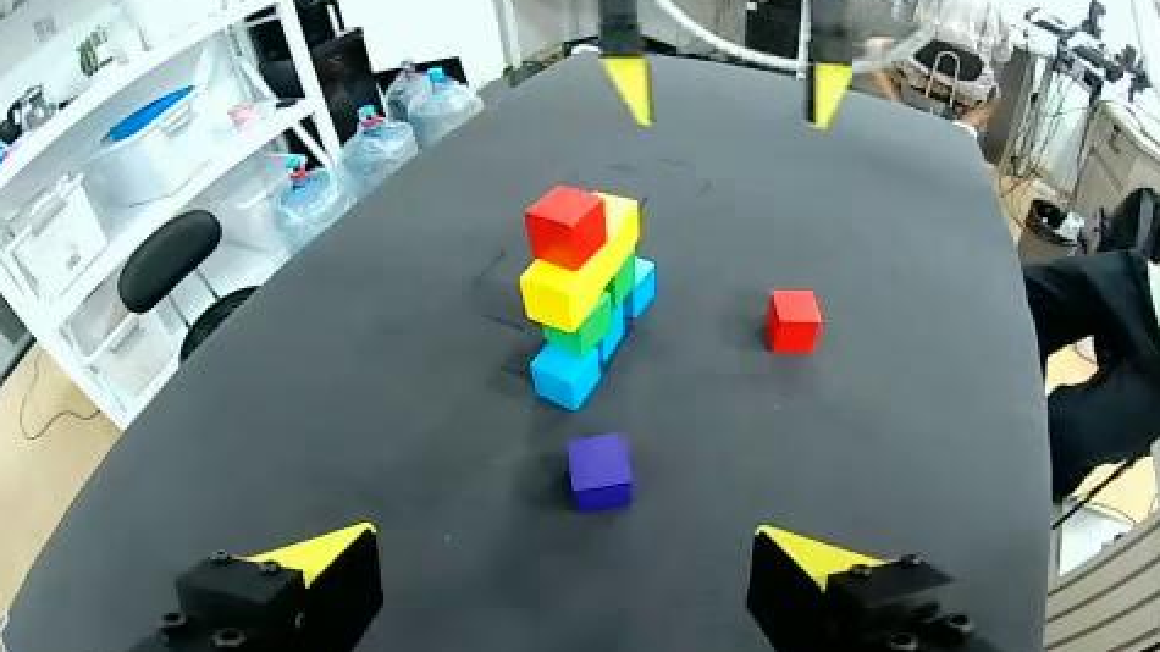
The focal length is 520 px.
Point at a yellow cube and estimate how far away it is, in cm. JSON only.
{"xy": [558, 296], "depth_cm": 26.3}
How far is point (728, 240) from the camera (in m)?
0.412
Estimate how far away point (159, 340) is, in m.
1.178
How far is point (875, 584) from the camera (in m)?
0.063
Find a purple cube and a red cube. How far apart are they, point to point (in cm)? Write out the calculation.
Purple cube: at (597, 457), depth ≈ 26.0 cm
Red cube: at (565, 223), depth ≈ 24.5 cm
Offset in the image plane ≈ 11.8 cm
Depth offset = 26.0 - 24.5 = 1.5 cm
Distance = √(offset in the image plane² + depth offset²) = √(11.8² + 1.5²) = 11.9 cm
